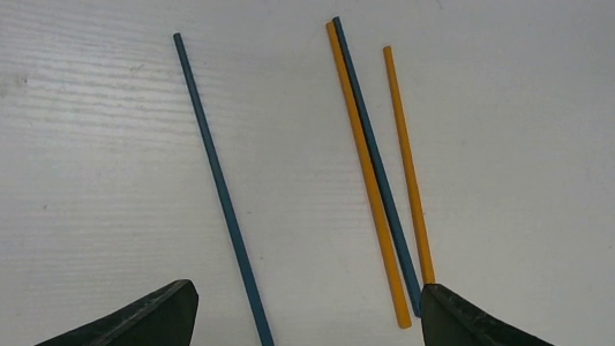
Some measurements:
<question>When the shorter orange stick near (409,164) is dragged toward the photo's centre, which side of it leads, right or left?
1) left
2) right</question>
<answer>1) left</answer>
<question>If a line-scan sensor read this frame column by column starting from the left edge, which would it capture first, the long orange stick near (392,280) or the lone dark blue stick near (223,198)?
1) the long orange stick
2) the lone dark blue stick</question>
<answer>2) the lone dark blue stick</answer>
<question>Would the shorter orange stick near (409,164) appear on the left or right if this photo were shown mirrored?
1) right
2) left</question>
<answer>2) left</answer>
<question>If this photo were mirrored horizontally, would the long orange stick near (392,280) appear to the left or right of the lone dark blue stick near (223,198)?
1) right
2) left</question>
<answer>2) left</answer>
